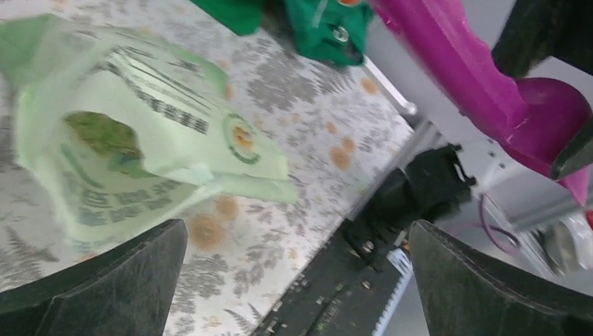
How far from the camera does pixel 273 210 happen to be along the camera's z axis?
1.613ft

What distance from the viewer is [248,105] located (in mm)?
555

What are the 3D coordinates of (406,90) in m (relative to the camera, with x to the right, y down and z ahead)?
(0.231, -0.161, 0.827)

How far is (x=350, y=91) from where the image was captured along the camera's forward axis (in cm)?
71.5

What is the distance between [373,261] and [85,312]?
0.488m

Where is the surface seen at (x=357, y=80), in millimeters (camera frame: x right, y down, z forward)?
(113, -162, 745)

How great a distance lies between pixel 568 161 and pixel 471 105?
55 millimetres

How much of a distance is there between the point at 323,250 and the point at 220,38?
341 millimetres

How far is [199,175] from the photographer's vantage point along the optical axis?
287 mm

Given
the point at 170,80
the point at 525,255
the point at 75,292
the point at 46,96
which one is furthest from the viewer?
the point at 525,255

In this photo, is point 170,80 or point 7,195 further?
point 7,195

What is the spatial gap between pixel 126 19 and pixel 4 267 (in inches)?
12.91

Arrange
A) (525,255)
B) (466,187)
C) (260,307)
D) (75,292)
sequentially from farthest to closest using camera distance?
1. (525,255)
2. (466,187)
3. (260,307)
4. (75,292)

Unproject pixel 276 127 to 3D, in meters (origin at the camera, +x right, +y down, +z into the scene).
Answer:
(-0.028, -0.057, 0.566)

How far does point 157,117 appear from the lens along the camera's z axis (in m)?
0.286

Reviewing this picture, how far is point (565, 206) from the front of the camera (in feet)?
2.474

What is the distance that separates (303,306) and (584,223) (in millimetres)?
864

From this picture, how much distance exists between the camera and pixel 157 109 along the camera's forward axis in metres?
0.290

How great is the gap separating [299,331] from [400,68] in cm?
57.9

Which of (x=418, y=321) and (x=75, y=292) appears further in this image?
(x=418, y=321)

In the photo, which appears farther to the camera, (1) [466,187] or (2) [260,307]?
(1) [466,187]

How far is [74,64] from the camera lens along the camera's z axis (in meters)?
0.282

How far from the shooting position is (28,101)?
281 mm
